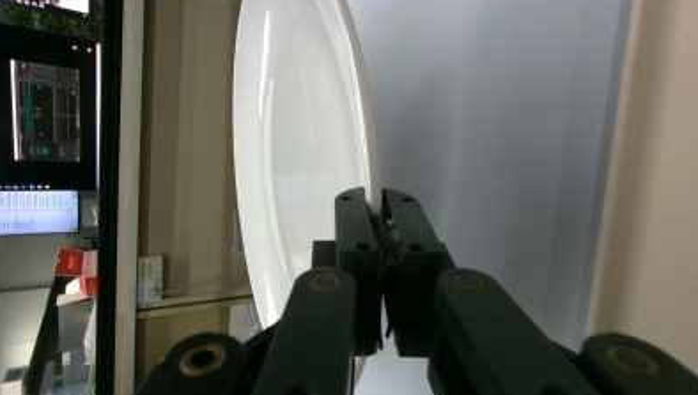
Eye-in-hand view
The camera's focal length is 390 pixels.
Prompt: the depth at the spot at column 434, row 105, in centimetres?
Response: 20.7 cm.

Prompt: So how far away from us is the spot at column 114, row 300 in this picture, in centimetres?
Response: Around 89.9 cm.

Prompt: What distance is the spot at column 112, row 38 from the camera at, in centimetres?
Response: Maybe 84.9 cm.

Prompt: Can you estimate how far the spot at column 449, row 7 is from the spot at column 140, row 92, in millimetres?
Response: It comes to 1249 mm.

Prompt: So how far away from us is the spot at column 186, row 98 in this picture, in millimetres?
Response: It's roughly 1330 mm from the lens.

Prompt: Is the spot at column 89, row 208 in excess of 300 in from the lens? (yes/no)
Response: no

